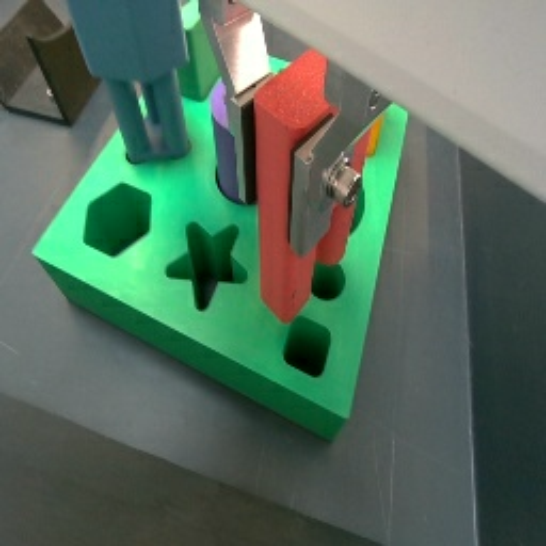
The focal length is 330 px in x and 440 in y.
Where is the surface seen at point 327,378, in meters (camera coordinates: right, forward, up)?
(0.036, 0.198, -0.047)

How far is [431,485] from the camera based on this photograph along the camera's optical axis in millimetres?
220

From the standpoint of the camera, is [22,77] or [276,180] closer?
[276,180]

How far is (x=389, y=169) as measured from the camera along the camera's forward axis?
267 millimetres

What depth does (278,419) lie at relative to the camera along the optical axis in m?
0.237

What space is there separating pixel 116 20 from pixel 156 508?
210 mm

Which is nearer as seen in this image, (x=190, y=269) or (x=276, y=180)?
(x=276, y=180)

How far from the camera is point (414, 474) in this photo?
0.222m

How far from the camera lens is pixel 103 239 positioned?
273 millimetres

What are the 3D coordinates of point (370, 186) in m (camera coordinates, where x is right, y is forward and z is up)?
(0.081, 0.259, 0.051)

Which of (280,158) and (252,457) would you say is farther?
(252,457)

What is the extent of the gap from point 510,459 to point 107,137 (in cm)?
40.3

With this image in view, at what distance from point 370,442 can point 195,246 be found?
0.167 m

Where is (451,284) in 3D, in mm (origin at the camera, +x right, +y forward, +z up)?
(158, 282, -7)

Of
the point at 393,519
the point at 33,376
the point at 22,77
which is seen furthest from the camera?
the point at 22,77

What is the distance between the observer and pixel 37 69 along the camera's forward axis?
38.9 cm

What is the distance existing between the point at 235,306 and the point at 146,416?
92 millimetres

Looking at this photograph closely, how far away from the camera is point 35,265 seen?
0.942 feet

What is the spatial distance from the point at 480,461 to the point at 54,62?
445mm

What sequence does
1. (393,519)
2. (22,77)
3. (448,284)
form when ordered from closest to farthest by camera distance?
(393,519), (448,284), (22,77)

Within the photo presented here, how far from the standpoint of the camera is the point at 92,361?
0.830ft

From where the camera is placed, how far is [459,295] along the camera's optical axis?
0.913 feet

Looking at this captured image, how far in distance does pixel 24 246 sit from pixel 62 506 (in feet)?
0.648
